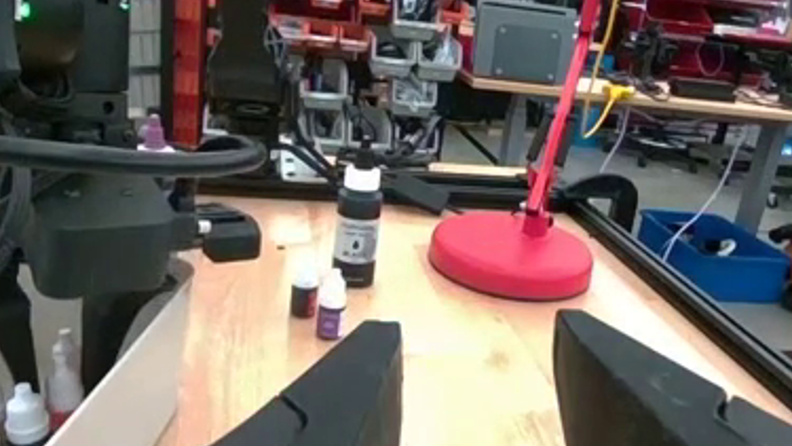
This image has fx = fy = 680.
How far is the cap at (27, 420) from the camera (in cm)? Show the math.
True span ≈ 2.5 cm
Edges: (27, 383), (27, 442)
Span in pixels = 442 - 383 = 59 px
Distance = focal length · true span / span in pixels = 680 · 2.5 / 59 = 28.8 cm
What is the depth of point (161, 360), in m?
0.326
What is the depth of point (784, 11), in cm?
463.7
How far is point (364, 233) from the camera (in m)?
0.526
